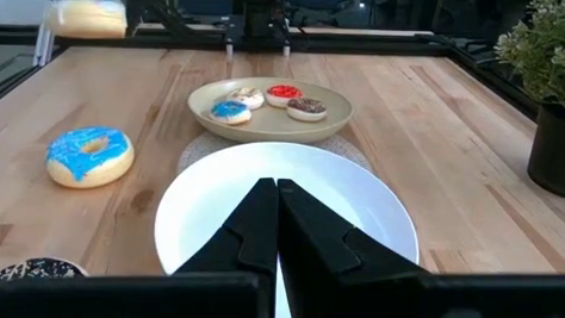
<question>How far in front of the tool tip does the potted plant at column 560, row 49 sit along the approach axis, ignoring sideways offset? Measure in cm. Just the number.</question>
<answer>21.3</answer>
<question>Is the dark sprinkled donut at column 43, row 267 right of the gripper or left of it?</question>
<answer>left</answer>
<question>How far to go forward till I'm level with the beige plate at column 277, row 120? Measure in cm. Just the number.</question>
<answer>35.3</answer>
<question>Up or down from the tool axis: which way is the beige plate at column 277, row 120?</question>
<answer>down</answer>
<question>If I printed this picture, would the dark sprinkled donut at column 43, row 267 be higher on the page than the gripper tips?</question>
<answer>No.</answer>
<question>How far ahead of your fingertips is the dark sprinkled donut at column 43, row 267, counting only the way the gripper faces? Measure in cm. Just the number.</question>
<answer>10.4</answer>
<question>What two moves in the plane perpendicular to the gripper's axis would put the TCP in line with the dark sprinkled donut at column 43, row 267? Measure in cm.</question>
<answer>left: 13.9 / down: 11.5</answer>
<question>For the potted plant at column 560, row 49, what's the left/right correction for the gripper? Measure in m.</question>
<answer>right: 0.241</answer>
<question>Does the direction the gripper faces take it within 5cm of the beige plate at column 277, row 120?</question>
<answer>No.</answer>
